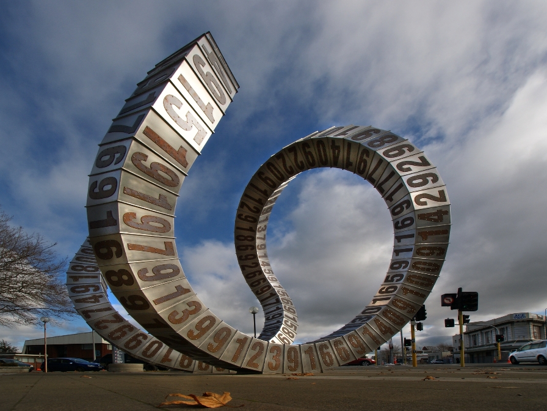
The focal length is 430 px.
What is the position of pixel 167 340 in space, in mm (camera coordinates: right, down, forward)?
(-2959, 3756, 11955)

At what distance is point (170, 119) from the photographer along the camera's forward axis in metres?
11.4

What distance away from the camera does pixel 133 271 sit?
10.4m

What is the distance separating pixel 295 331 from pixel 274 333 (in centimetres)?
188

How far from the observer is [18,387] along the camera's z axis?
778 centimetres

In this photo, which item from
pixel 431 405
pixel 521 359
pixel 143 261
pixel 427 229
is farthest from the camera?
pixel 521 359

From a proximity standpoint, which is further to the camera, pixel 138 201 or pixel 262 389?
pixel 138 201

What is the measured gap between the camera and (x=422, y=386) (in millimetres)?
7052

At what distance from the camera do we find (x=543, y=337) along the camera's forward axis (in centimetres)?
8018

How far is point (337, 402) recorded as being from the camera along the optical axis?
4637mm

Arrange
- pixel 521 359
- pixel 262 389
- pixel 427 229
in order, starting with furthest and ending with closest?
pixel 521 359 > pixel 427 229 > pixel 262 389

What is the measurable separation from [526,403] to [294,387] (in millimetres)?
3673

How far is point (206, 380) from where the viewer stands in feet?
31.7

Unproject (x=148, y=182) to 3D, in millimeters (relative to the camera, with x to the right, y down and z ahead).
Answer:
(-3238, -592, 11036)

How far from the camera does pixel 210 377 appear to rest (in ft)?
37.2

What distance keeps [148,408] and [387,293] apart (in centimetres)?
1301

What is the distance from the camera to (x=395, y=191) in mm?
16607

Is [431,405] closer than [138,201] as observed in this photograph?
Yes

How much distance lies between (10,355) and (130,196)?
2011 inches

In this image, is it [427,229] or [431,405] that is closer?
[431,405]

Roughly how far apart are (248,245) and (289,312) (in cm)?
378

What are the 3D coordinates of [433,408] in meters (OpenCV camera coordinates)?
(1.52, 1.93, 4.11)

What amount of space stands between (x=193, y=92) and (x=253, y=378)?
7.85 meters
